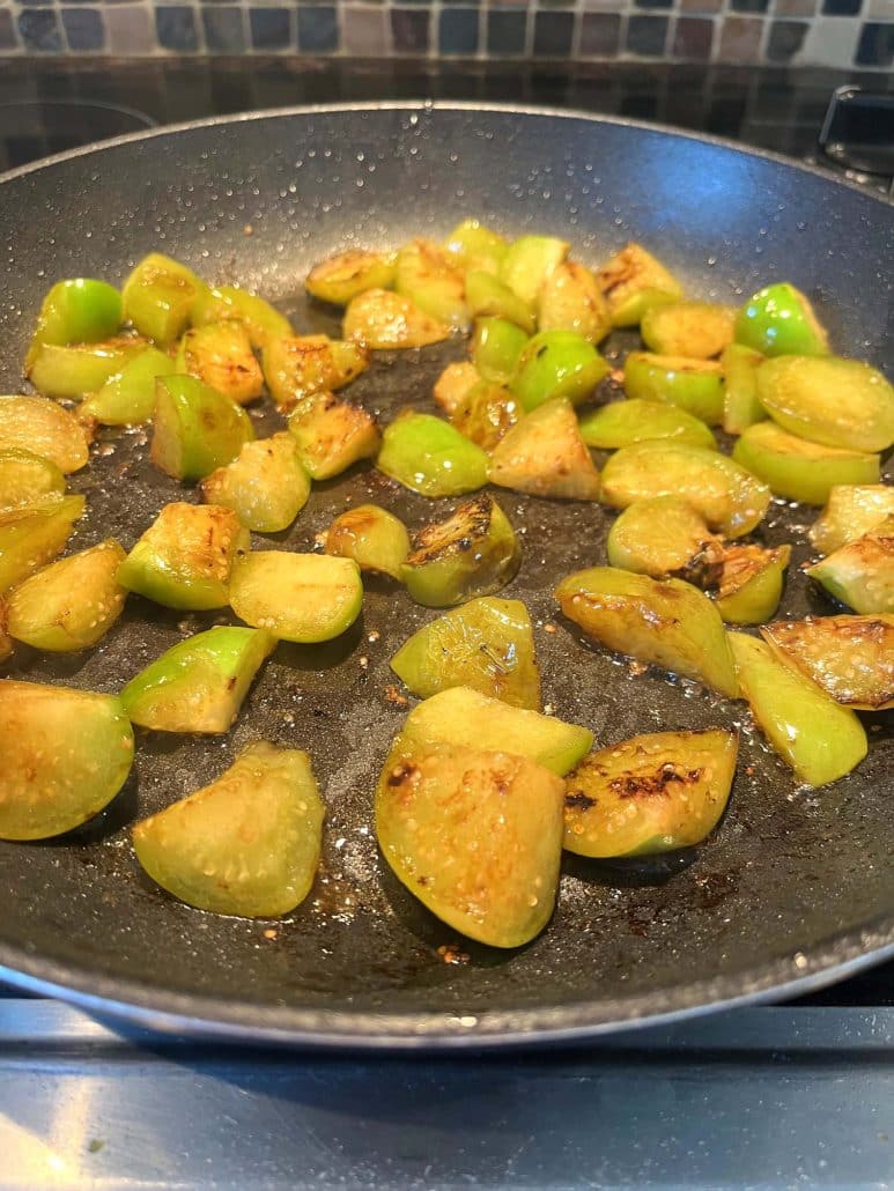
> Taking 46 centimetres as the threshold, is the green tomatillo wedge at x=473, y=837 beyond it from the camera? Answer yes or no.
No
> Camera-to-point at x=230, y=659 range? In centimetres, please. Number only.
28.2
> How far apart, point to point, are the point at x=622, y=719 and the green tomatillo wedge at x=473, y=837? In centimetres, please. Number only.
6.0
> 19 centimetres — is the point at x=22, y=563 closer than that to the camera? Answer yes or no.
No
> Distance of the point at x=738, y=656 from camera < 50 centimetres? Answer yes or no.
Yes
> Find the distance between the point at x=622, y=719 and the camera. In centimetres, please. Number only.
29.3
> I need the actual distance from the point at x=738, y=656 to the point at x=22, y=563, not the on-screen one. In centimetres, please. Number only.
16.2
